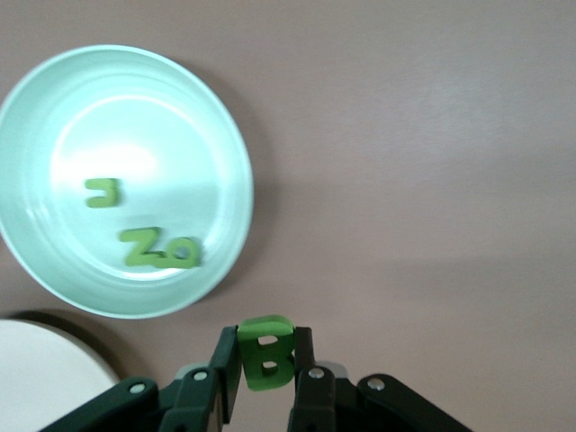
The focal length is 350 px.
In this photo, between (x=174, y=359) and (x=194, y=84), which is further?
(x=174, y=359)

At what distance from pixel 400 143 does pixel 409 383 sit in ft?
0.651

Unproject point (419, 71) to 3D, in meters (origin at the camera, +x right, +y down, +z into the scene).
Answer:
(0.094, -0.106, 0.250)

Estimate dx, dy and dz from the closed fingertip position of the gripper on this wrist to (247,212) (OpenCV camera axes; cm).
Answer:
(-1.9, -6.3, 8.3)

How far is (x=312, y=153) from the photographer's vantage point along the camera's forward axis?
0.265 meters

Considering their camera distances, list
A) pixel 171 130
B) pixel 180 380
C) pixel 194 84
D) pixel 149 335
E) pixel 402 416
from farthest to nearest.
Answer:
pixel 149 335 > pixel 171 130 > pixel 194 84 > pixel 180 380 > pixel 402 416

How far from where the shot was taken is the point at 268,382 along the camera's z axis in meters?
0.148

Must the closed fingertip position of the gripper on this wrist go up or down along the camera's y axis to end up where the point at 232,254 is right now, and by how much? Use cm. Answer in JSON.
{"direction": "up", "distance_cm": 3.3}

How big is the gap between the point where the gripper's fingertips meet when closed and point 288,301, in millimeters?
123

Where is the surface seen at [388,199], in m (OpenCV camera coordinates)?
(0.075, -0.014, 0.267)

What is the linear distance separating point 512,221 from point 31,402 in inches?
17.14

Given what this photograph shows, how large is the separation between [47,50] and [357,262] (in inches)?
11.49

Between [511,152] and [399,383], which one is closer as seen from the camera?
[399,383]

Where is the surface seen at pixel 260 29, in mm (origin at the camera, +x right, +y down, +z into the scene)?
(-21, -138, 253)

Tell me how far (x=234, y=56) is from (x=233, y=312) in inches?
7.97

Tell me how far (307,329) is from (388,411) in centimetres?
6.1

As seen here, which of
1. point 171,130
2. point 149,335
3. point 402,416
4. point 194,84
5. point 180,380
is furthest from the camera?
point 149,335

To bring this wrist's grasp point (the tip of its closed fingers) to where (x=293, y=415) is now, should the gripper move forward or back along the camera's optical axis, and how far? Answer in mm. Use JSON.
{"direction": "back", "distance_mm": 74}

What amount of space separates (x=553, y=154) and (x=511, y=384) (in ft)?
0.615

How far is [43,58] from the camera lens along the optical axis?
0.877ft

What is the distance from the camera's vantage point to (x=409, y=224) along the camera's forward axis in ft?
0.881

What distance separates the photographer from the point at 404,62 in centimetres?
25.0

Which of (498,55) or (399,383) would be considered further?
(498,55)

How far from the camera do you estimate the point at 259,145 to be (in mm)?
267

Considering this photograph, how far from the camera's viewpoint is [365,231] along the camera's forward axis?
0.272m

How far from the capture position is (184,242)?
0.271 metres

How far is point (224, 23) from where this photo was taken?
254 millimetres
